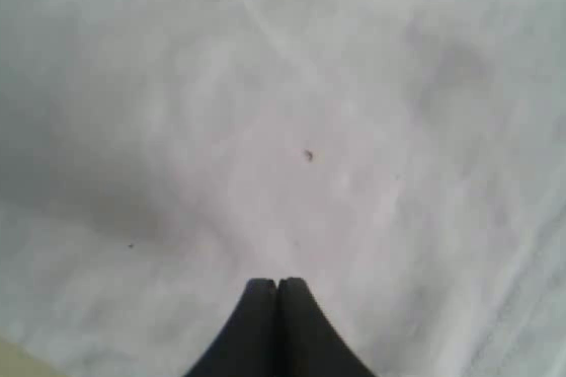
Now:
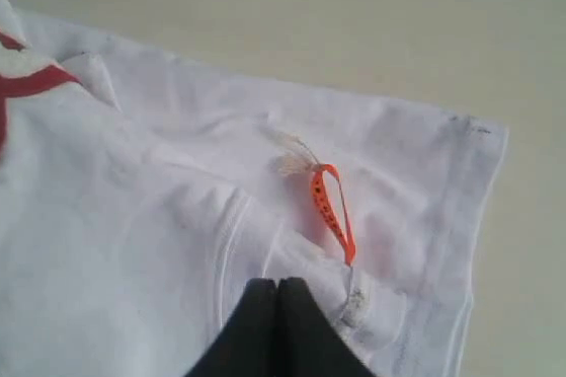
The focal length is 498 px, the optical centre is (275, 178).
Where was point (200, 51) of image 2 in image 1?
out of view
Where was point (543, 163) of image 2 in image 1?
out of view
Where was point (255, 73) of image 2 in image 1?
out of view
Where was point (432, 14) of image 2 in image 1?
out of view
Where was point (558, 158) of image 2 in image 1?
out of view
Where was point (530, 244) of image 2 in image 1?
out of view
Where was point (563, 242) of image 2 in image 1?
out of view
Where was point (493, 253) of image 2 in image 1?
out of view
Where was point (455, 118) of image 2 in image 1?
out of view
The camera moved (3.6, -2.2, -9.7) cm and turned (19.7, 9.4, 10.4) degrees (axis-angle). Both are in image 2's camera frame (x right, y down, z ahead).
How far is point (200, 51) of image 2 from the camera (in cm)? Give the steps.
Match in image 1: out of view, so can't triangulate
Depth ~ 26.5 cm
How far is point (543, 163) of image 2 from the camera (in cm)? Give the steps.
Match in image 1: out of view, so can't triangulate
Depth ~ 26.6 cm
